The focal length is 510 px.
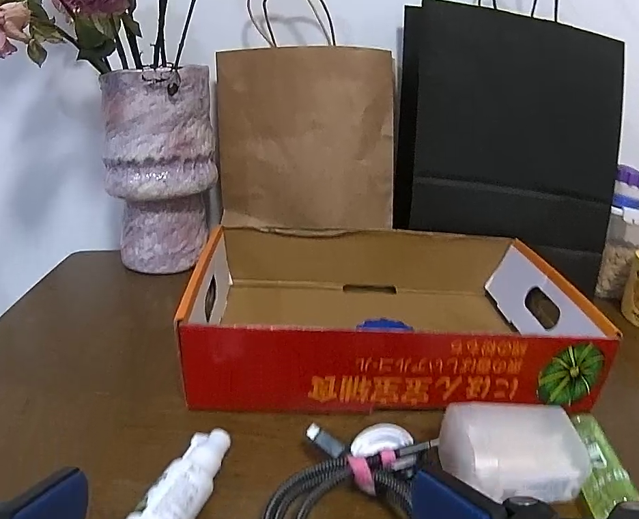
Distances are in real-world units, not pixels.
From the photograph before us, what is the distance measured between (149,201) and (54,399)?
262mm

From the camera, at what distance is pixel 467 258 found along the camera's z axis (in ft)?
1.827

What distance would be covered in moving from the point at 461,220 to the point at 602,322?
22.4 cm

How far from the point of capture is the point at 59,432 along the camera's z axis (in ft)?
1.006

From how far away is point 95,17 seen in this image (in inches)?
18.52

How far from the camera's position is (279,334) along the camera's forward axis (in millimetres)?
321

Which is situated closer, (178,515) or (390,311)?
(178,515)

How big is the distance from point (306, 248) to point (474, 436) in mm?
314

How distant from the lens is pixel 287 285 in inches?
21.92

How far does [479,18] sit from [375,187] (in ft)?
0.769

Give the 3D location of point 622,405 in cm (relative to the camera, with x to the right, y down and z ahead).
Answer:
(27.2, 11.3, 37.9)

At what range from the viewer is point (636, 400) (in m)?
0.386

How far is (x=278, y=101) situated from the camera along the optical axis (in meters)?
0.576

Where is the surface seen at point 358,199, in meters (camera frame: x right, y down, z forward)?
(0.045, -0.070, 0.591)

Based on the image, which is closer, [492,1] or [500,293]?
[500,293]

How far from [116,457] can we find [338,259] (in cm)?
32.6

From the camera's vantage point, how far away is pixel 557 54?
1.641 ft

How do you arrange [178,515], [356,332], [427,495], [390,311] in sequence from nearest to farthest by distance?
1. [427,495]
2. [178,515]
3. [356,332]
4. [390,311]

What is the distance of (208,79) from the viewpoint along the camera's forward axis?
0.552 m

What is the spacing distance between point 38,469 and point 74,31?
47.9 cm

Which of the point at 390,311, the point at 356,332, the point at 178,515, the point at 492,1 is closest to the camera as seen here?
the point at 178,515

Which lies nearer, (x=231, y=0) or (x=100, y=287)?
(x=100, y=287)

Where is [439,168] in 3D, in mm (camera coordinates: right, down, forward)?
(131, -102, 544)
